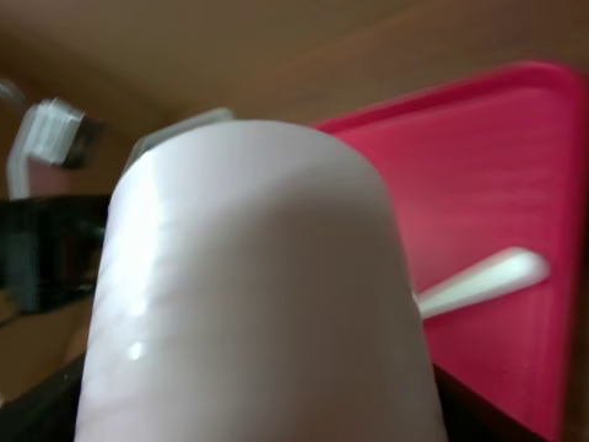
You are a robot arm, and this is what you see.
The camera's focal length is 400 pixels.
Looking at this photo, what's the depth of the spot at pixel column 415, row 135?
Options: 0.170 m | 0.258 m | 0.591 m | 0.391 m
0.391 m
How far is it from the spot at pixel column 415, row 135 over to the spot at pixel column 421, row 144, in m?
0.014 m
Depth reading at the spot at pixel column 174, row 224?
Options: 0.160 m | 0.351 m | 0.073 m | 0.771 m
0.073 m
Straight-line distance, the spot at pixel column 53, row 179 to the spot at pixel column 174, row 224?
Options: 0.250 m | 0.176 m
0.250 m
